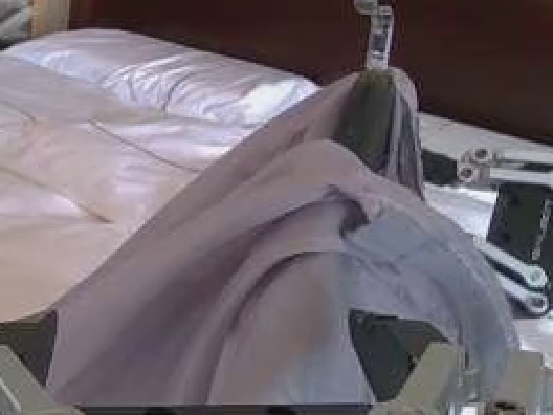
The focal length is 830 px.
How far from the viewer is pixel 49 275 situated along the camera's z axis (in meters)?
0.972

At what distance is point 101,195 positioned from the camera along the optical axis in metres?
1.198

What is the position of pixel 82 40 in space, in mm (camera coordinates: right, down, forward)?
(-520, -448, 2154)

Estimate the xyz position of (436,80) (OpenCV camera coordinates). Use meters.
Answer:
(0.374, -0.304, 2.014)

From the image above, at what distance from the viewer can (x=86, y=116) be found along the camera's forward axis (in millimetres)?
1465

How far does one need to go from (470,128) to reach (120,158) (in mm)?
887

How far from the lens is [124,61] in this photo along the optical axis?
6.705 ft

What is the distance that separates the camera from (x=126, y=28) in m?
2.448

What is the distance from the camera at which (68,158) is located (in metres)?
1.274

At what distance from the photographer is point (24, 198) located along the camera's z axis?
116.7 cm

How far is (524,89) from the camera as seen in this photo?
1.919 m

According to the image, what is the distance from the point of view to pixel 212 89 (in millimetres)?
1909

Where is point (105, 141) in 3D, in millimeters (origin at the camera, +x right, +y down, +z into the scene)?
(-282, -109, 1339)
